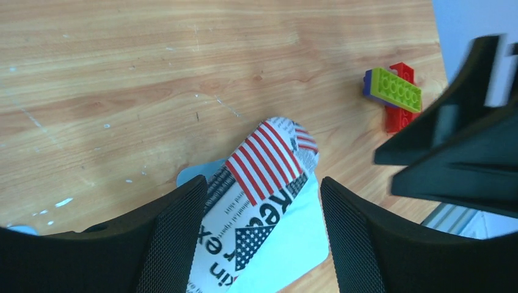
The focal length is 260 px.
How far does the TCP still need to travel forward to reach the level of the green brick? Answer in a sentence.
Looking down the gripper's axis, the fingertips are behind the green brick by 7.3 in.

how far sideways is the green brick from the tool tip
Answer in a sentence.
For the fingers to line up with the green brick, the hand should shift 6.2 in right.

